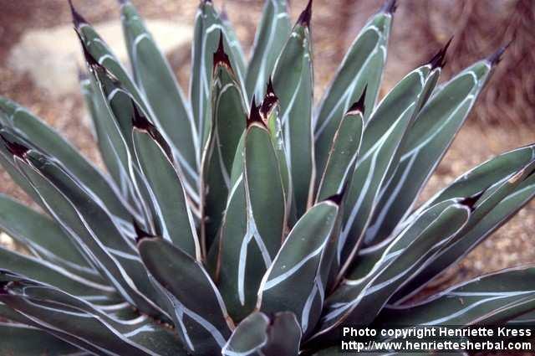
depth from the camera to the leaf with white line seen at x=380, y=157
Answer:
62.6 centimeters
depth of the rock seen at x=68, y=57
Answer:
113.5 centimeters
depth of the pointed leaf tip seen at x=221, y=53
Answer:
57.6 centimeters
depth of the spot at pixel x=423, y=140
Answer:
65.6 centimeters
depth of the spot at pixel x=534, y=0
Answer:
99.9 centimeters
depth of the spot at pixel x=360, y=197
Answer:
62.7 centimeters
